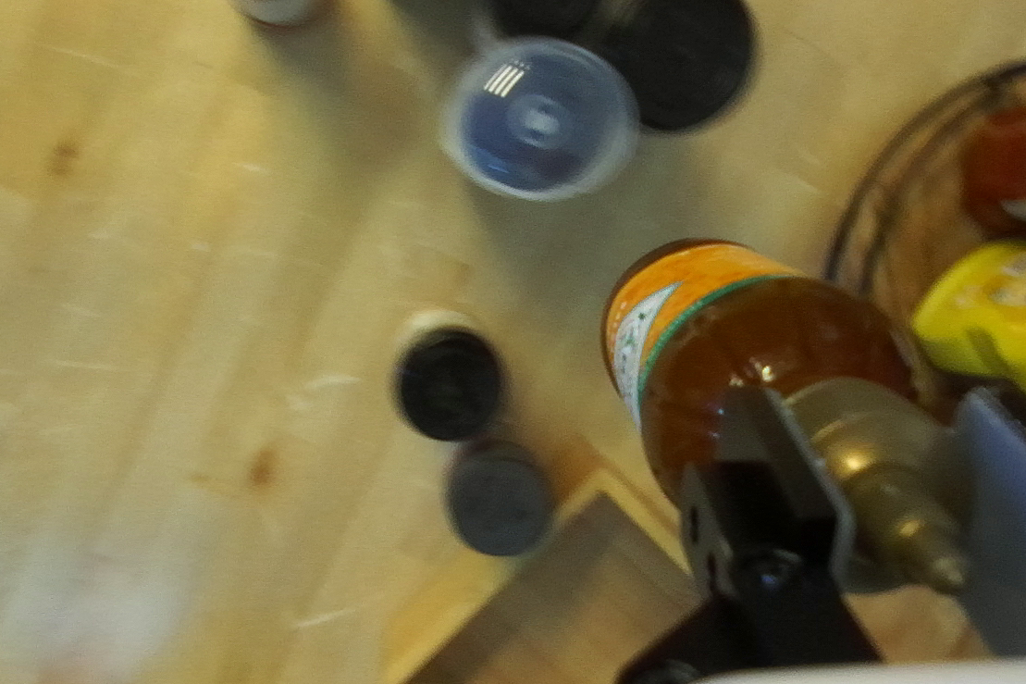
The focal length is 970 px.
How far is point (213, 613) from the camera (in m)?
0.506
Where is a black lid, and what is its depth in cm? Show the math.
Pixel: (676, 51)
Edges: (627, 81), (747, 10)
Size in the image = sqrt((747 - 627)^2 + (81 - 10)^2) = 139 px
Physical size ≈ 4.9 cm
Depth = focal length * physical size / size in the image = 970 * 4.9 / 139 = 34.2 cm
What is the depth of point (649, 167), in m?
0.472
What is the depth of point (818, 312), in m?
0.186
